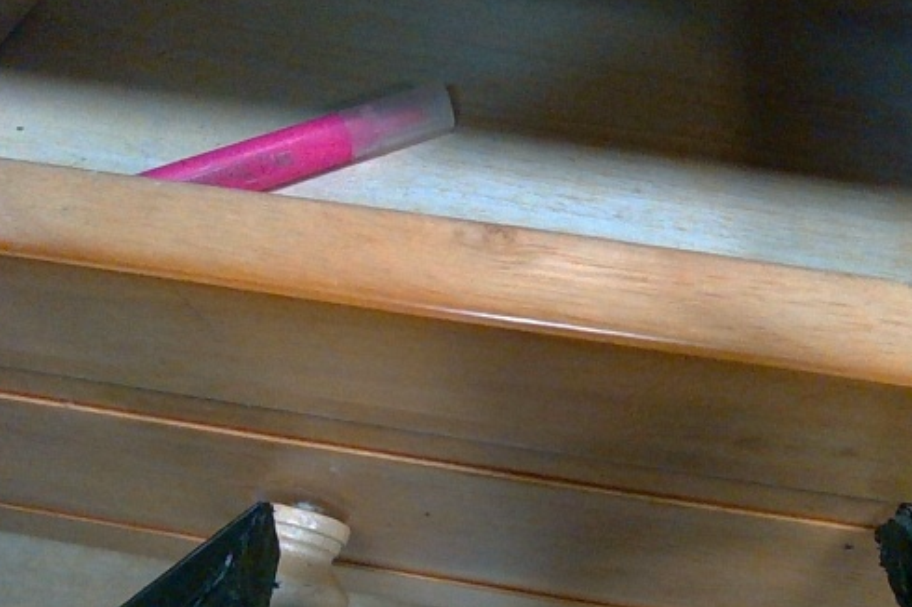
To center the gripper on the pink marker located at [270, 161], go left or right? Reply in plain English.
Relative to the gripper, the pink marker located at [270, 161] is on the left.
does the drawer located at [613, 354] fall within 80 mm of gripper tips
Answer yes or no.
Yes.
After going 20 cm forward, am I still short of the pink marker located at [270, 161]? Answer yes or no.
No.
